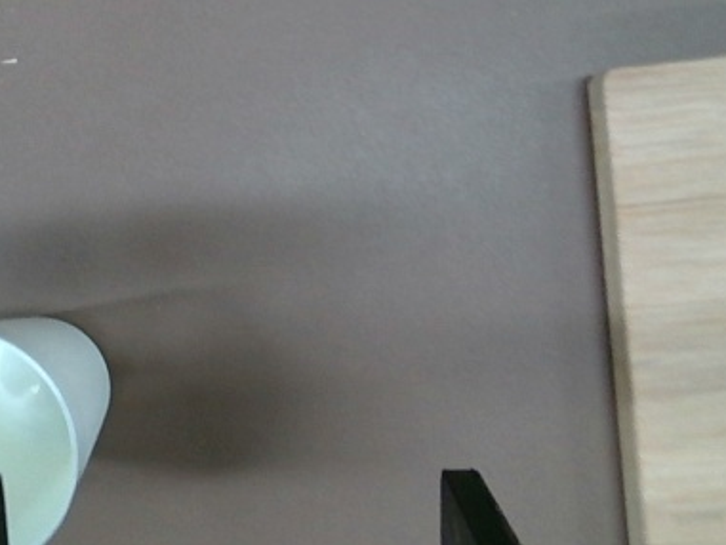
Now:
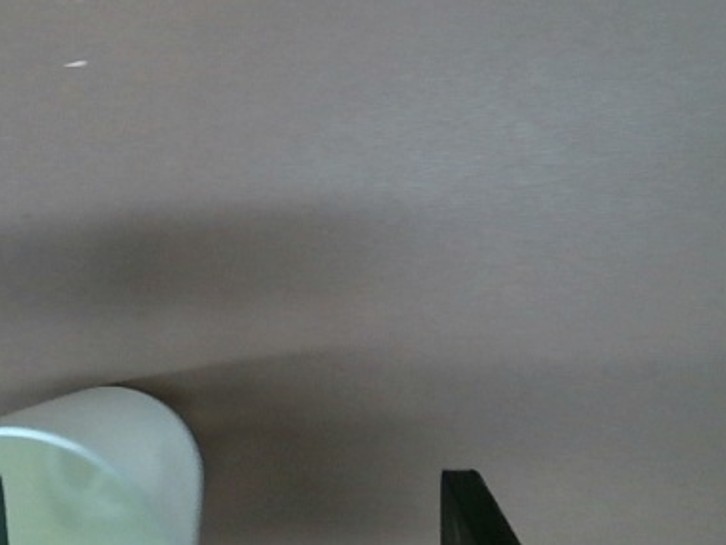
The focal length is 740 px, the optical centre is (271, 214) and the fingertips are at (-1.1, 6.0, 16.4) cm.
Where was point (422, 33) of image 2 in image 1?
[284, 38]
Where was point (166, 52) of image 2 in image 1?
[82, 52]
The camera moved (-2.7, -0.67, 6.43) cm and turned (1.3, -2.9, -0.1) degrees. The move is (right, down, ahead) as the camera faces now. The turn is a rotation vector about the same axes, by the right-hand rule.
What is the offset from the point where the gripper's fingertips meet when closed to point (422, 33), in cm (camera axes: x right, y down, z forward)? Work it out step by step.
In image 1: (284, 38)
Lens distortion: small
Corrected for the turn = (284, 38) rotated by (-1.3, 2.9, 0.1) degrees = (322, 55)
Parallax in x = 322 - 422 = -100 px
Pixels from centre = 322 - 271 = 51 px
Depth = (focal length * move right - pixels from centre * move ahead) / parallax = (740 * (-2.7) - 51 * 6.43) / (-100) = (-1998 - 327.93) / (-100) = -2325.93 / (-100) = 23.3 cm
Right of the camera = (x - centre x) * depth / focal length = (422 - 271) * 23.3 / 740 = 4.8 cm
Down from the camera = (y - centre y) * depth / focal length = (33 - 214) * 23.3 / 740 = -5.7 cm
Offset = (right, down, depth) - fingertips = (4.8, -5.7, 23.3) - (-1.1, 6.0, 16.4) = (5.9, -11.7, 6.9) cm
Would closing now pinch that exact spot? no
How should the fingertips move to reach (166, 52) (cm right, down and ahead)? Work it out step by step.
In image 1: (82, 52)
Lens distortion: small
Corrected for the turn = (82, 52) rotated by (-1.3, 2.9, 0.1) degrees = (122, 71)
Parallax in x = 122 - 166 = -44 px
Pixels from centre = 122 - 271 = -149 px
Depth = (focal length * move right - pixels from centre * move ahead) / parallax = (740 * (-2.7) - (-149) * 6.43) / (-44) = (-1998 - (-958.07)) / (-44) = -1039.93 / (-44) = 23.6 cm
Right of the camera = (x - centre x) * depth / focal length = (166 - 271) * 23.6 / 740 = -3.3 cm
Down from the camera = (y - centre y) * depth / focal length = (52 - 214) * 23.6 / 740 = -5.2 cm
Offset = (right, down, depth) - fingertips = (-3.3, -5.2, 23.6) - (-1.1, 6.0, 16.4) = (-2.2, -11.2, 7.2) cm
Would closing now pinch that exact spot? no
